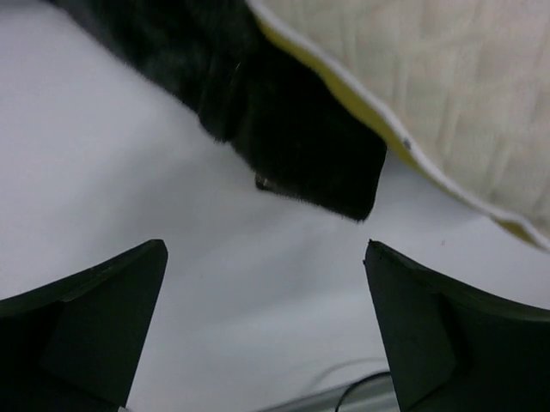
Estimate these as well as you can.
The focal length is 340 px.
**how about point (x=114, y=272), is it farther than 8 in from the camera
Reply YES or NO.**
NO

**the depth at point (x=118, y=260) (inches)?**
Approximately 4.6 in

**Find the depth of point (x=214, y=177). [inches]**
Approximately 8.2 in

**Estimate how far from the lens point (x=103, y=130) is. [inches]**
Approximately 8.1 in

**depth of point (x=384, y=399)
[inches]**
Approximately 10.7 in

